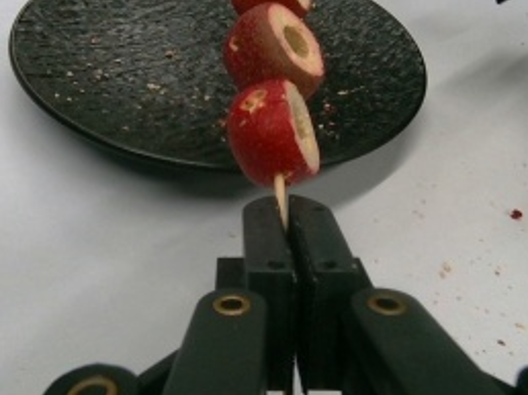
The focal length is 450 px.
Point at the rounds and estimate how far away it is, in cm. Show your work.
Position in the image: (271, 132)
Edge pixels: (254, 84), (286, 181)
Size in pixels = sqrt((286 - 254)^2 + (181 - 84)^2) = 102 px
True size: about 2.3 cm
Distance = focal length * true size / size in pixels = 450 * 2.3 / 102 = 10.1 cm
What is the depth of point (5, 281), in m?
0.150
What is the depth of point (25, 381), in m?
0.130
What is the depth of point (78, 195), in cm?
17.8
